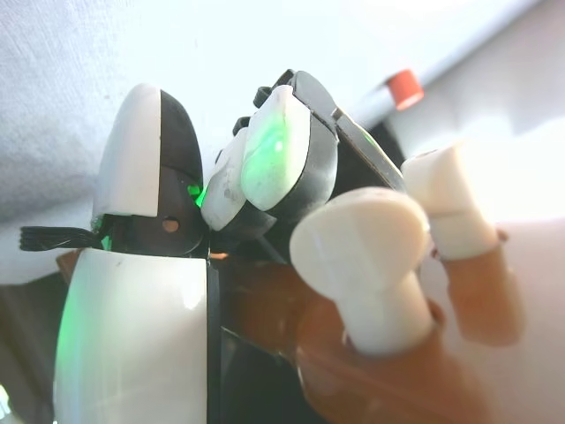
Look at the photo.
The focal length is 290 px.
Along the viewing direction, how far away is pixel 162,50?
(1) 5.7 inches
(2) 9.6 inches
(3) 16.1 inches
(1)
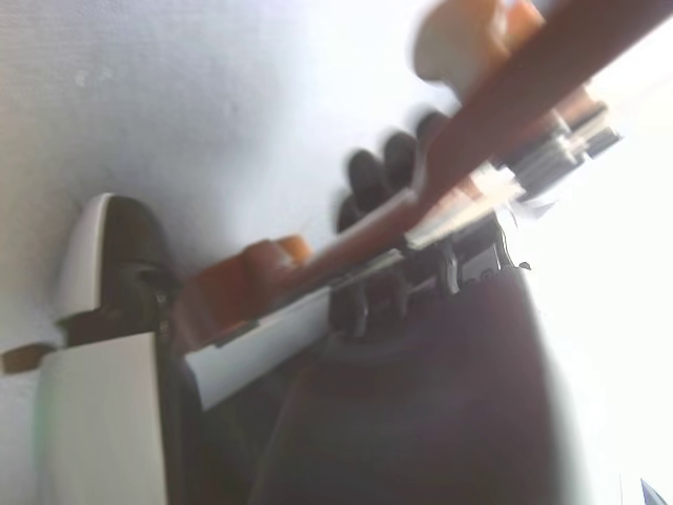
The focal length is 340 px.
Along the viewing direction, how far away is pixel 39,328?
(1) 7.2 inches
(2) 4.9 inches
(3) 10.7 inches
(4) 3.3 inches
(1)
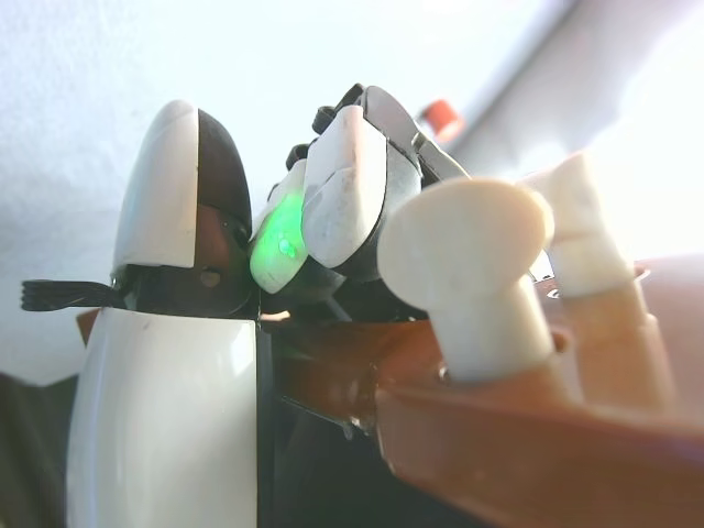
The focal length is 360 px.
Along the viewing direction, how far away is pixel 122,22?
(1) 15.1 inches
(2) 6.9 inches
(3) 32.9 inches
(2)
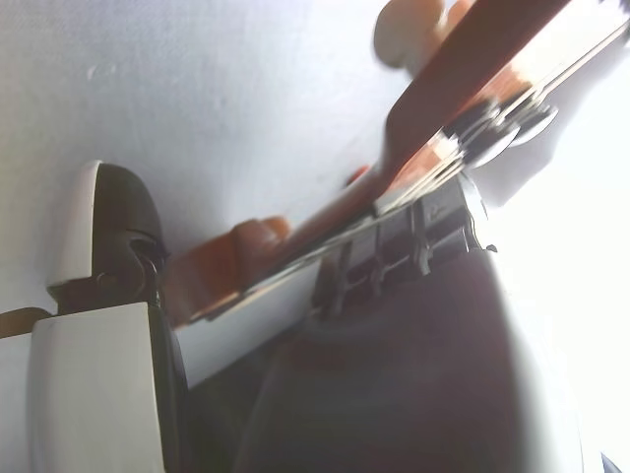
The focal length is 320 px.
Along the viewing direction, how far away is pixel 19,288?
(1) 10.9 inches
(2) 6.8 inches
(2)
